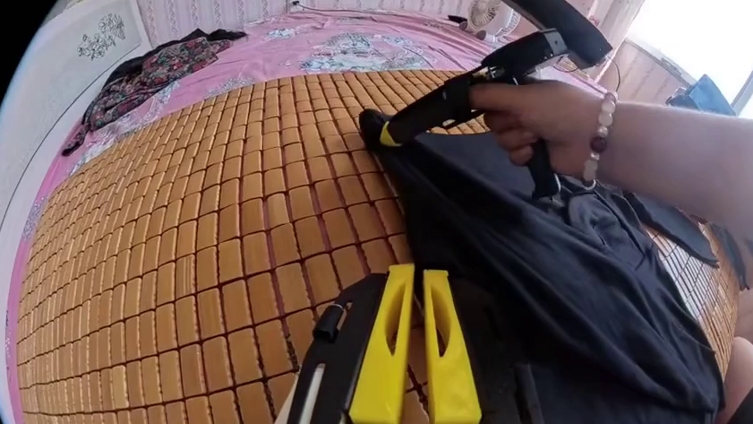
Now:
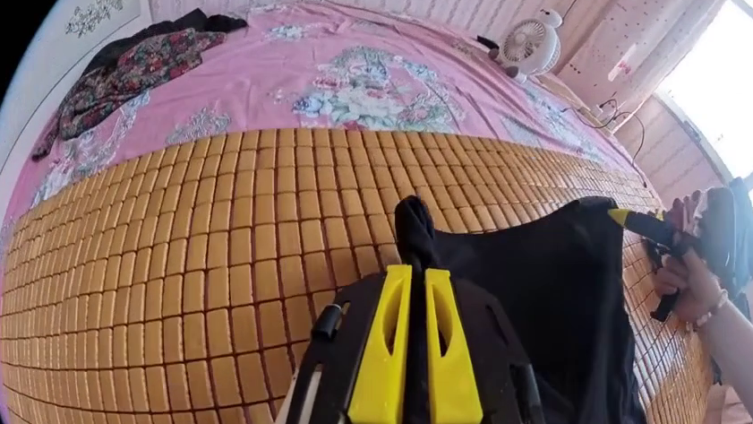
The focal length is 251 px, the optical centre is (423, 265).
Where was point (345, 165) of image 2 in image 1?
[344, 88]
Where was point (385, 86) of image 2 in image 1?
[369, 51]
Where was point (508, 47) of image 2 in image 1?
[474, 17]
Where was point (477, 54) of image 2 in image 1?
[449, 27]
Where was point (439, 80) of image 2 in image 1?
[414, 44]
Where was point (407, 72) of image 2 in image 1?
[387, 42]
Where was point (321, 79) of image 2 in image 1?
[318, 52]
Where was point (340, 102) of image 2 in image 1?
[336, 62]
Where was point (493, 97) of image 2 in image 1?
[463, 51]
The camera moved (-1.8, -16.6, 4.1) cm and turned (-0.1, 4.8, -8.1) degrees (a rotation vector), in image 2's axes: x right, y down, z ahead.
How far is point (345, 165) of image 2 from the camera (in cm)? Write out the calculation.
In image 1: (344, 88)
Lens distortion: too large to triangulate
Depth by eye ≈ 25.3 cm
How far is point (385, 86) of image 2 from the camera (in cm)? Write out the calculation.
In image 1: (369, 51)
Lens distortion: too large to triangulate
Depth by eye ≈ 36.6 cm
